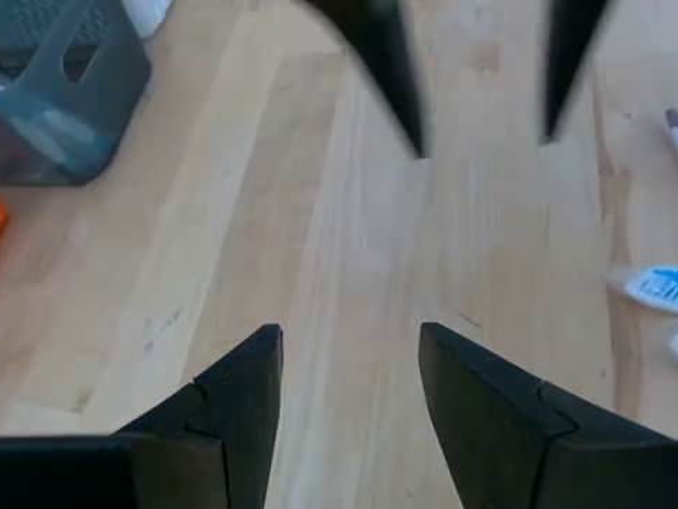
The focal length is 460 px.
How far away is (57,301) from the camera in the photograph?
0.835 ft

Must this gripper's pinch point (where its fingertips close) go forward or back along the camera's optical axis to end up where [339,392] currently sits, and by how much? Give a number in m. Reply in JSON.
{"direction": "forward", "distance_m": 0.095}

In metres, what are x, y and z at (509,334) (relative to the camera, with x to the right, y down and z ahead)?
(0.073, 0.035, 0.204)

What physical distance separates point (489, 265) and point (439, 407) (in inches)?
5.43

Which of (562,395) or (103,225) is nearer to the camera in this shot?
(562,395)

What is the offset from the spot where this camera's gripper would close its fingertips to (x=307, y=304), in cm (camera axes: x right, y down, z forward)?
(-1.8, 0.5, 11.7)

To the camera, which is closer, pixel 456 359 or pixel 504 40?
pixel 456 359

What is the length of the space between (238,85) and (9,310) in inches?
8.05

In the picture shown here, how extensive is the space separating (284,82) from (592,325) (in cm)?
22.9

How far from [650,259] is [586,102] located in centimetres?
9.4

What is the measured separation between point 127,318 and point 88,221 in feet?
0.268

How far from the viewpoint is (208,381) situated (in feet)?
0.242

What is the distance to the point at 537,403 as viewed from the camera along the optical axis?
0.069 metres

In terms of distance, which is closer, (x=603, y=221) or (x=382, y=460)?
(x=382, y=460)

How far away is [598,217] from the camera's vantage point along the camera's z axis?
0.221 metres

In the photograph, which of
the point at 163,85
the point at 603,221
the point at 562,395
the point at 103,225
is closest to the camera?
the point at 562,395

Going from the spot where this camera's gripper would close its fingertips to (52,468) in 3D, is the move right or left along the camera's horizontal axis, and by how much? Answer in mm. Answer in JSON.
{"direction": "left", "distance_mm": 25}

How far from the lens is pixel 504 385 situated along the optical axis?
0.075 meters

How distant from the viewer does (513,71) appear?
27.3 cm

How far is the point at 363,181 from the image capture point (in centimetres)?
25.5

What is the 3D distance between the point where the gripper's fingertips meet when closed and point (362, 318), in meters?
0.109

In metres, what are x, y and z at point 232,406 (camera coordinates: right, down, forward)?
(-0.016, 0.022, 0.066)

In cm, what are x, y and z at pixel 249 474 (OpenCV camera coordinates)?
(-1.5, 3.6, 7.4)

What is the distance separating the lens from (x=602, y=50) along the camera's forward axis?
0.878 feet

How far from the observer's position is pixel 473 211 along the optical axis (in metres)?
0.235

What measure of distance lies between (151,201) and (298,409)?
0.160m

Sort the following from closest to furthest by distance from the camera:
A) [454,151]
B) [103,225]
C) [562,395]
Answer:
[562,395] < [454,151] < [103,225]
